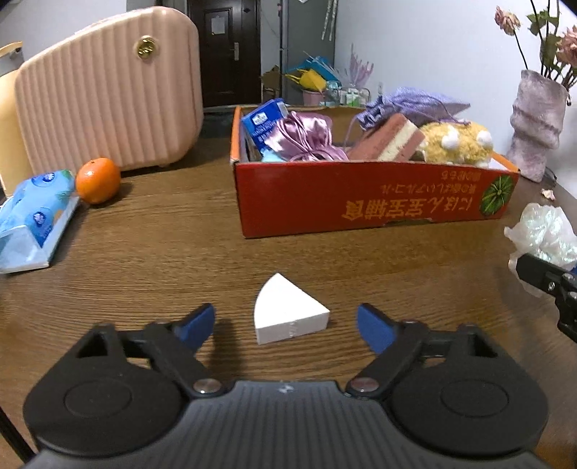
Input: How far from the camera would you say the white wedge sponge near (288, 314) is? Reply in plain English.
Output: From the look of it, the white wedge sponge near (288, 314) is 5.9 inches from the camera.
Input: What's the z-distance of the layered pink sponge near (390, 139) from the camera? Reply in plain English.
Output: From the viewpoint of this photo, the layered pink sponge near (390, 139) is 8.3 inches away.
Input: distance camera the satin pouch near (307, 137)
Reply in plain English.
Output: The distance between the camera and the satin pouch near (307, 137) comes out to 9.7 inches.
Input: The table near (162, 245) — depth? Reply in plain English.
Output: From the lens, the table near (162, 245) is about 8.9 inches away.
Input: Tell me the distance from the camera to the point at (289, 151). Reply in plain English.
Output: The depth of the point at (289, 151) is 10.2 inches.
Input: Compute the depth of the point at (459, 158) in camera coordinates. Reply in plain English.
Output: Seen from the camera, the point at (459, 158) lies at a depth of 8.8 inches.
